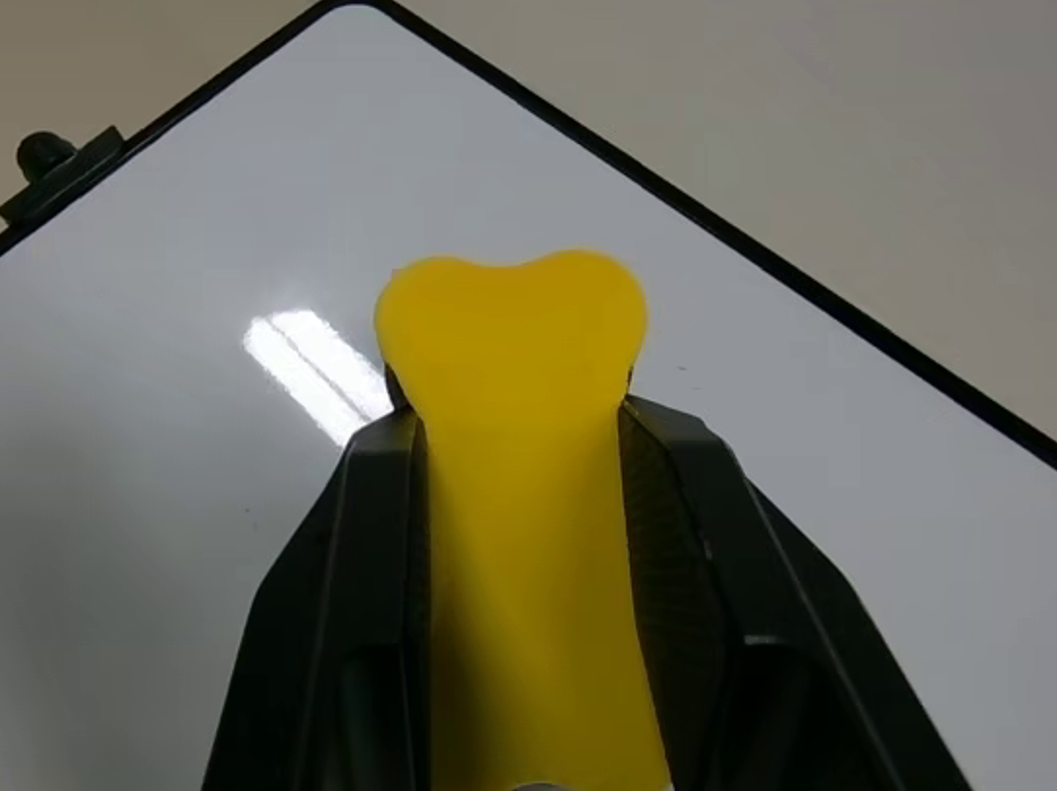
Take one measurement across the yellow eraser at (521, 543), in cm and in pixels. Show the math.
Physical size ≈ 6.4 cm
Endpoints: (507, 266), (533, 782)
Size in the image = √((533 − 507)² + (782 − 266)²) = 517 px
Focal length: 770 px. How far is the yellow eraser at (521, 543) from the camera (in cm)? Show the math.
Distance from the camera = focal length × physical size / size in the image = 770 × 6.4 / 517 = 9.5 cm
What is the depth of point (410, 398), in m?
0.098
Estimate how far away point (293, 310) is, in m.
0.162
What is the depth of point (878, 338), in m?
0.155
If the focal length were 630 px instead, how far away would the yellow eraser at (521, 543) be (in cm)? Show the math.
Distance from the camera = focal length × physical size / size in the image = 630 × 6.4 / 517 = 7.8 cm
